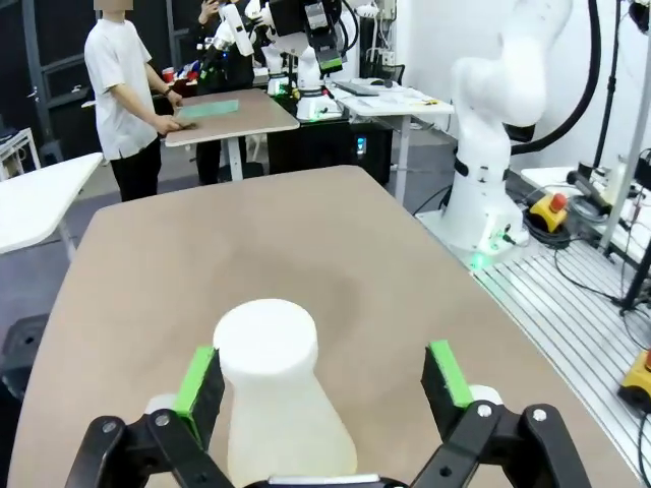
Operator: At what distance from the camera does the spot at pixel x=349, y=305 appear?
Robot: 440 millimeters
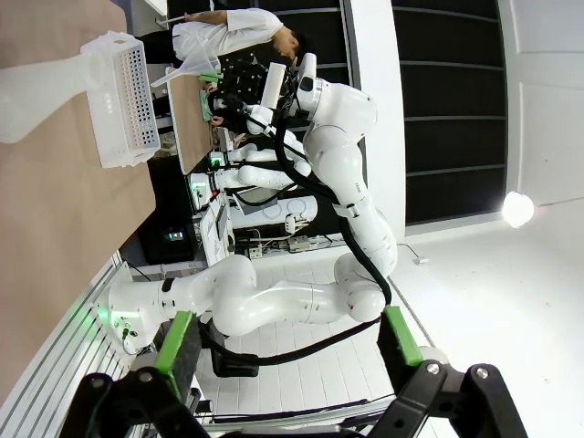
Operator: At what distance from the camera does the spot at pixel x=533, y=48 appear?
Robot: 3574 millimeters
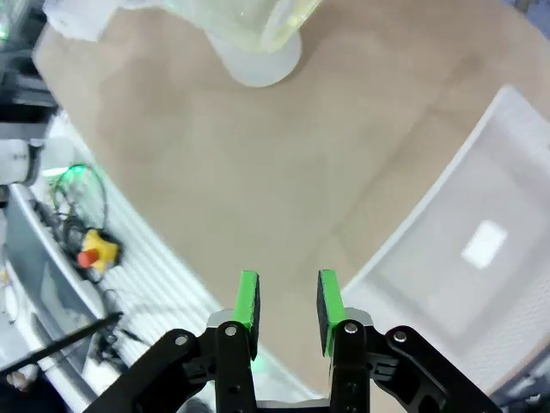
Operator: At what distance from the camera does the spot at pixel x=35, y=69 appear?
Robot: 1491 millimeters
